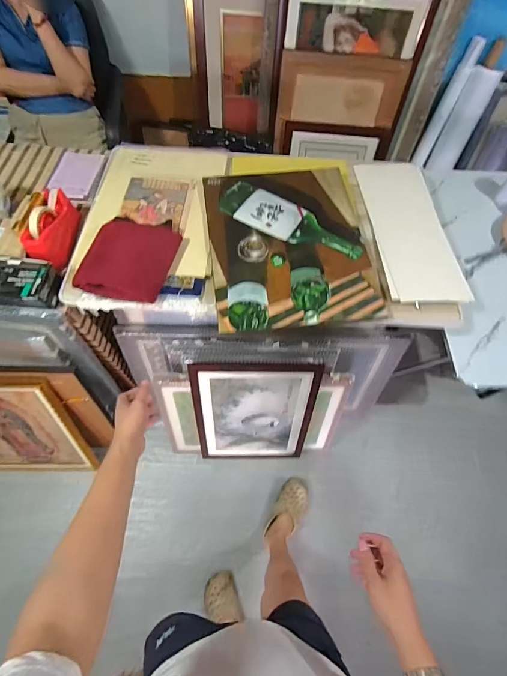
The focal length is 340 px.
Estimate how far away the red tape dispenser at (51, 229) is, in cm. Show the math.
Edge pixels: (60, 189), (30, 258)
Real size ≈ 19.8 cm
Apparent size = √((60 - 30)² + (258 - 189)²) = 75 px
Distance = focal length · real size / apparent size = 340 · 19.8 / 75 = 89.8 cm
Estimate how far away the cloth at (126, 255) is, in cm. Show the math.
Edge pixels: (142, 224), (111, 299)
Real size ≈ 19.8 cm
Apparent size = √((142 - 111)² + (299 - 224)²) = 81 px
Distance = focal length · real size / apparent size = 340 · 19.8 / 81 = 83.1 cm
